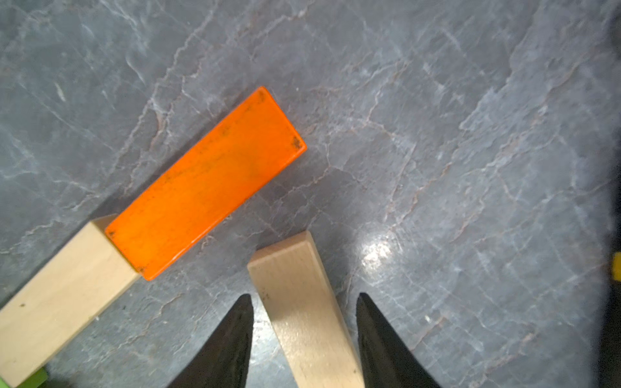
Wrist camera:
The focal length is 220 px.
How far off are the gripper fingertips from the orange block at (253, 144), in inches? Leave out the unit. 2.8
